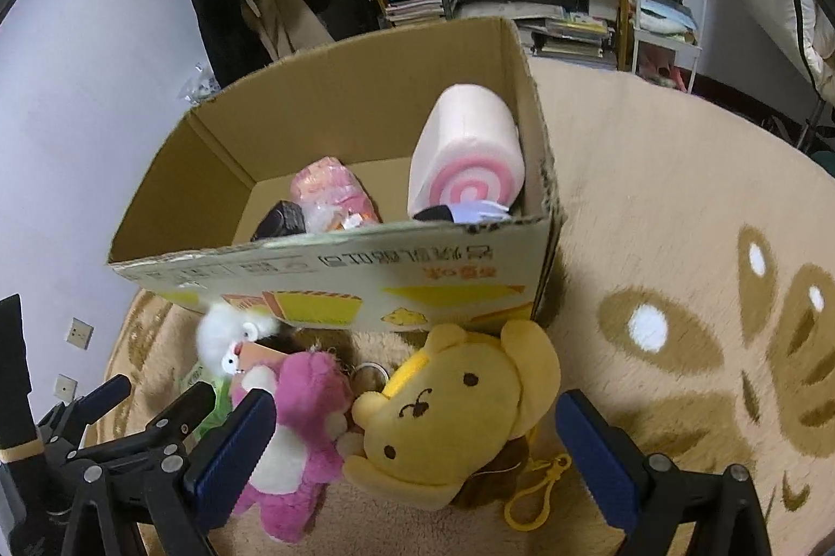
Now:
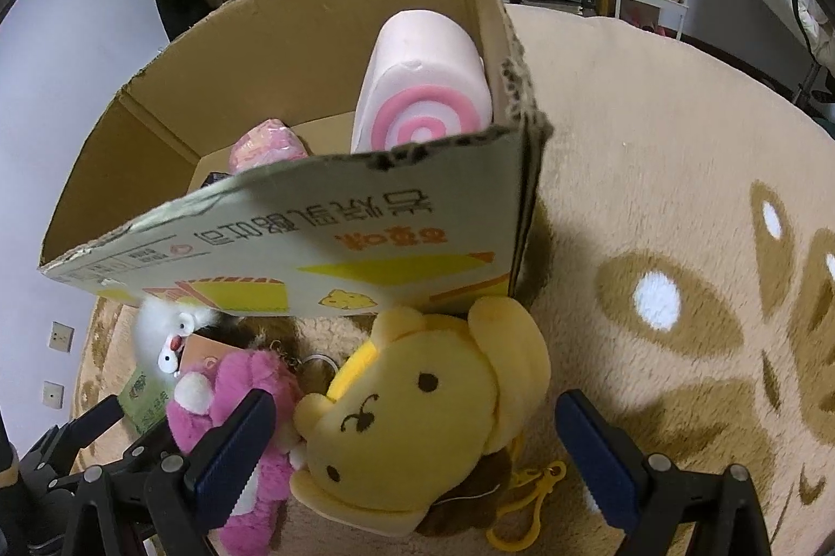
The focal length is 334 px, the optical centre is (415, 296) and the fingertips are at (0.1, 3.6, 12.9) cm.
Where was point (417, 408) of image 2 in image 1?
[461, 399]
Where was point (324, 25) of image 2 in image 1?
[387, 85]
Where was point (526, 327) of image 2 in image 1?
[544, 344]
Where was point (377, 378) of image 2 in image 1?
[428, 378]
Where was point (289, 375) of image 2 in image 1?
[343, 376]
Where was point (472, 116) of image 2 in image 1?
[509, 180]
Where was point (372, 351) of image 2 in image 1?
[424, 357]
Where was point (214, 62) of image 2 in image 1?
[284, 100]
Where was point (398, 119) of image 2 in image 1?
[453, 180]
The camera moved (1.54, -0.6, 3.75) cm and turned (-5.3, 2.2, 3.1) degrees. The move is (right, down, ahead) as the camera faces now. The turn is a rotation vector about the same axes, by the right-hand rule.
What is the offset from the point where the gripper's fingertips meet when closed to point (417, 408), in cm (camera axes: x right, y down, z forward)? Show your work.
Same point in image 1: (461, 399)
Lens distortion: small
Corrected for the turn = (461, 399) rotated by (5.3, -2.2, -3.1) degrees = (452, 363)
Disparity in y = 363 - 408 = -45 px
Pixels from centre = 363 - 296 = 67 px
Depth = (focal length * move down - pixels from centre * move ahead) / disparity = (334 * (-0.6) - 67 * 3.75) / (-45) = (-200.4 - 251.25) / (-45) = -451.65 / (-45) = 10.0 cm
Right of the camera ~ 0.1 cm
Down from the camera ~ 3.5 cm
From the fingertips = (right, down, depth) - fingertips = (0.1, 3.5, 10.0) - (0.1, 3.6, 12.9) = (0.0, -0.1, -2.9) cm
Between the fingers? maybe
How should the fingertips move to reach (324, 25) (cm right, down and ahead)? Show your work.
Same point in image 1: (387, 85)
Lens distortion: too large to triangulate
Depth by eye ~ 12.9 cm
Right of the camera ~ -4.8 cm
Down from the camera ~ -14.4 cm
From the fingertips = (right, down, depth) - fingertips = (-4.8, -14.4, 12.9) - (0.1, 3.6, 12.9) = (-4.9, -18.0, 0.0) cm
Between the fingers? no
